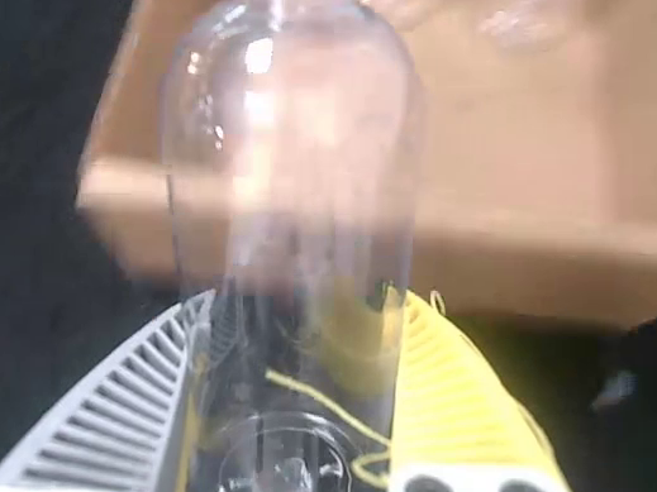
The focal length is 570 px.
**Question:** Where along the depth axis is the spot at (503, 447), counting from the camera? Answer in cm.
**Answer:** 8.7

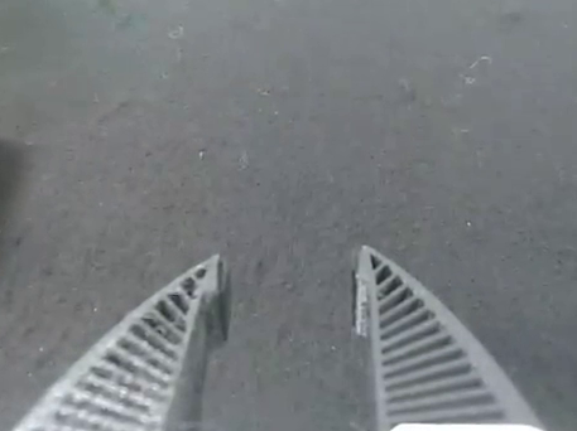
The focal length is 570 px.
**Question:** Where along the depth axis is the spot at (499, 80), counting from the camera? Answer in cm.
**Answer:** 31.1

